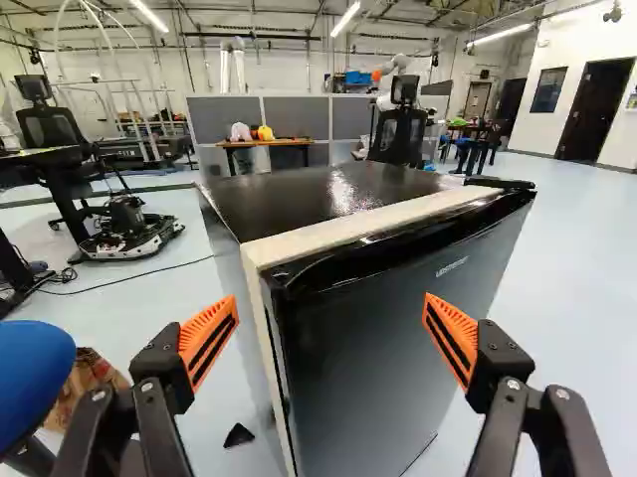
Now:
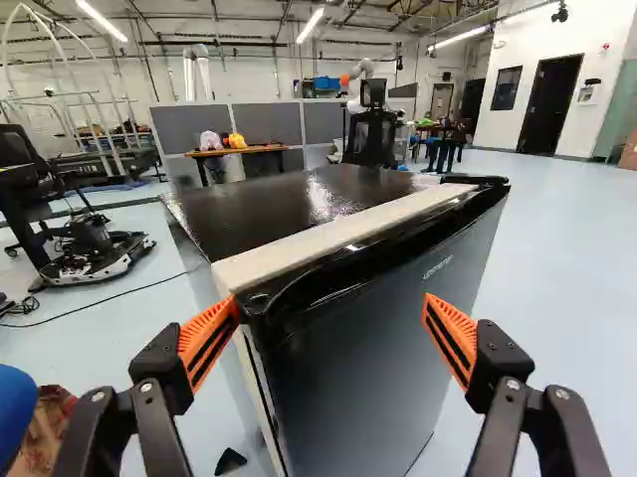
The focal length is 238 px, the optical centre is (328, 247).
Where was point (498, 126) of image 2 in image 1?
[536, 130]
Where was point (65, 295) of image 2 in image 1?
[100, 269]
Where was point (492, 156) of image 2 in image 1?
[527, 161]
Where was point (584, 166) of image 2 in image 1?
[628, 177]
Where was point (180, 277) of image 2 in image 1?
[206, 260]
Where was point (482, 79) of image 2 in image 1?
[522, 79]
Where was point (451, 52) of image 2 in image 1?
[491, 49]
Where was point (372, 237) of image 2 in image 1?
[388, 231]
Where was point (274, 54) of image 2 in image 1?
[307, 47]
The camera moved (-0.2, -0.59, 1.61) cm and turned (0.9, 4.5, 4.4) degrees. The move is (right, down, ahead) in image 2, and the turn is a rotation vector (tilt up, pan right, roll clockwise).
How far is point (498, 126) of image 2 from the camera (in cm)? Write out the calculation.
In image 1: (536, 130)
Lens distortion: small
Without the rotation = (536, 130) rotated by (-0.9, -4.5, -4.4) degrees = (495, 128)
Parallax in x = 495 − 498 = -3 px, too small to triangulate
Estimated depth ≈ 664.5 cm
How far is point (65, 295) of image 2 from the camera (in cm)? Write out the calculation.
In image 1: (100, 269)
Lens distortion: too large to triangulate
Estimated depth ≈ 154.1 cm
